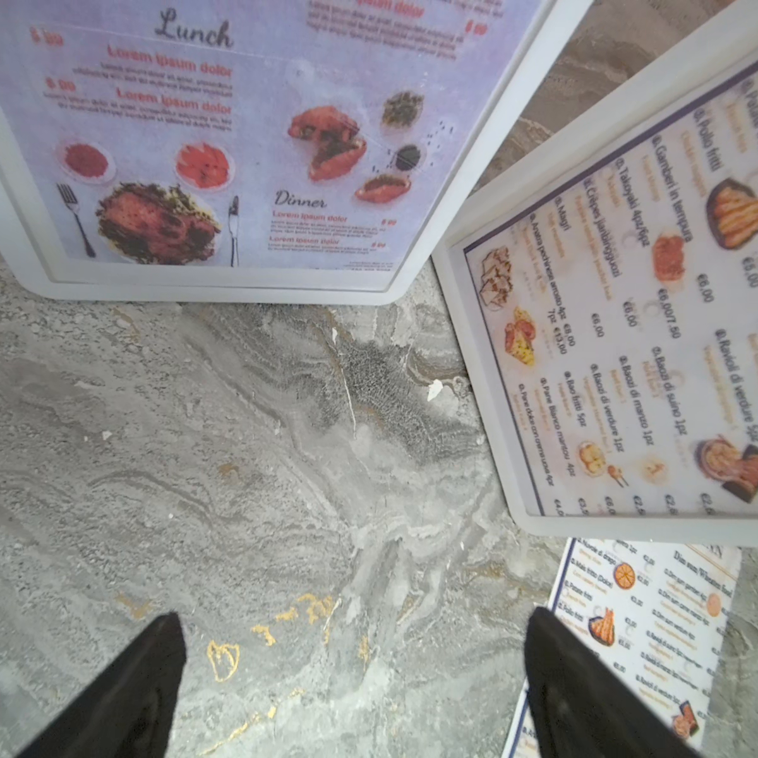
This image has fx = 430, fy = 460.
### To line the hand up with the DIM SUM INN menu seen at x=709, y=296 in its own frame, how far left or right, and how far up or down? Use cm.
right: 12.7; up: 4.7

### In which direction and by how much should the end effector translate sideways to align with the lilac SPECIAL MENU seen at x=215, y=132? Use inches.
left: 1.6

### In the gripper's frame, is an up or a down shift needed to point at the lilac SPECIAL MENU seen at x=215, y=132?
up

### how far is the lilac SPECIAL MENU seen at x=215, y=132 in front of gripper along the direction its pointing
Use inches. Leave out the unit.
3.2

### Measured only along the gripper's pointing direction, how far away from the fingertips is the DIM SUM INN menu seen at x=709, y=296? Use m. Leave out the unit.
0.086

